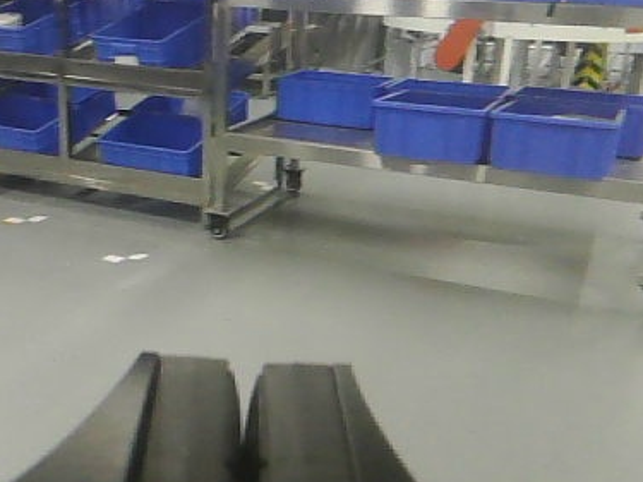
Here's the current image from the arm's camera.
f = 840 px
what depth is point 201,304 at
237.5 cm.

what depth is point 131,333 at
220.7 cm.

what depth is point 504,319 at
237.2 cm.

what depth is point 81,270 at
257.0 cm.

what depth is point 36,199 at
311.1 cm.

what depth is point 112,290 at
243.3 cm.

